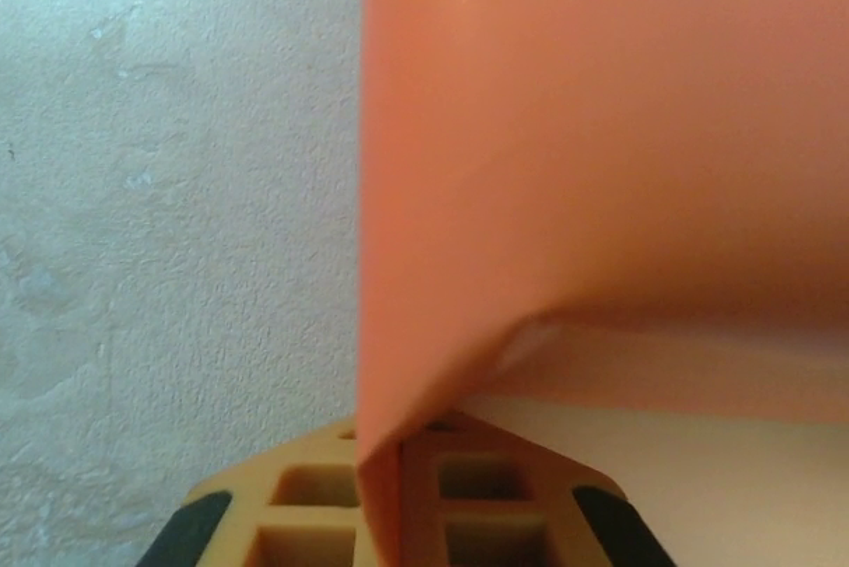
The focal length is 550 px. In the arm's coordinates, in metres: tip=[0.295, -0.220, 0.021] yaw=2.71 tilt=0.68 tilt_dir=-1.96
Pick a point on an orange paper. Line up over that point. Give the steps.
Orange paper: pixel (660, 245)
Where the gripper would land: (401, 423)
Error right in the picture ≈ 0.048 m
Error up in the picture ≈ 0.031 m
Picture right, in the arm's axes = (cos(yaw), sin(yaw)) = (cos(2.71), sin(2.71)) = (-0.908, 0.418)
Picture up, in the arm's axes = (-sin(yaw), cos(yaw)) = (-0.418, -0.908)
Move = error right × picture right + error up × picture up = 0.048 × (-0.908, 0.418) + 0.031 × (-0.418, -0.908) = (-0.057, -0.008) m
New position = tip + move = (0.295, -0.220) + (-0.057, -0.008) = (0.238, -0.228) m
Length of the move = √((-0.057)² + (-0.008)²) = 0.058 m
Already lined up (within 0.02 m)? 0.058 ≥ 0.02, so no
